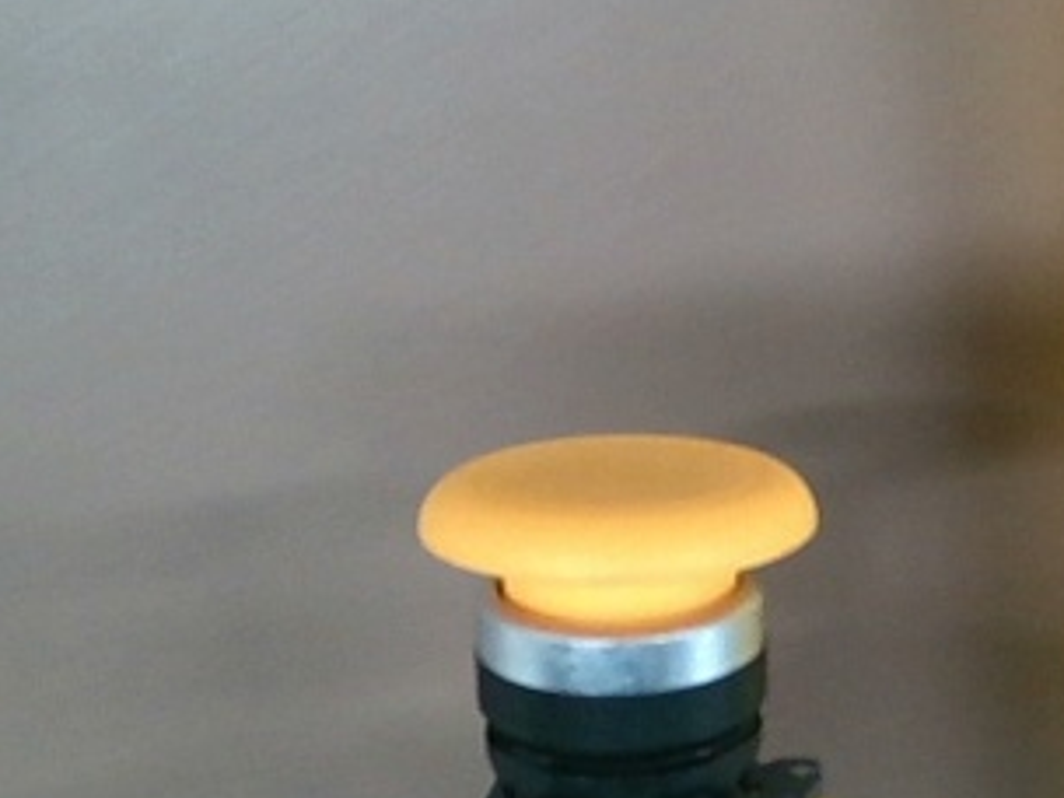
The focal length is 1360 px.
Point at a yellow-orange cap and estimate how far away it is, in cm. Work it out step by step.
Position in the image: (603, 530)
Endpoints: (421, 533), (810, 533)
Span in the image = 810 − 421 = 389 px
True span ≈ 3.8 cm
Distance = focal length × true span ÷ span in the image = 1360 × 3.8 ÷ 389 = 13.3 cm
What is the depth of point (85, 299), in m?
0.205
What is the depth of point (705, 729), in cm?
13.0
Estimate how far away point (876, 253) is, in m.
0.211
